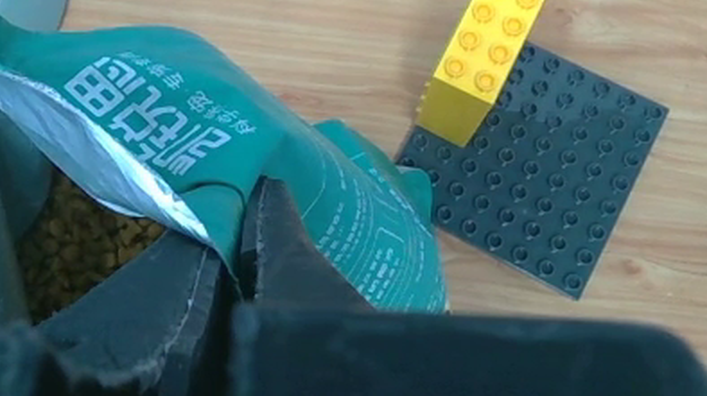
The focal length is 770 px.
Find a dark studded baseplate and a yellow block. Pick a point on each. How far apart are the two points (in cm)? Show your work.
Dark studded baseplate: pixel (528, 189), depth ≈ 45.7 cm
Yellow block: pixel (503, 11), depth ≈ 38.2 cm
Difference across the image ≈ 10.4 cm
Depth difference = 45.7 − 38.2 = 7.5 cm
Straight-line distance = √(difference across the image² + depth difference²) = √(10.4² + 7.5²) = 12.8 cm
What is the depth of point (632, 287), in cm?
44.5
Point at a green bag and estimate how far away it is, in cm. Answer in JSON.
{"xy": [131, 101], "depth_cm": 13.8}
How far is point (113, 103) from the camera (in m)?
0.136
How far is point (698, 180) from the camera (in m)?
0.455
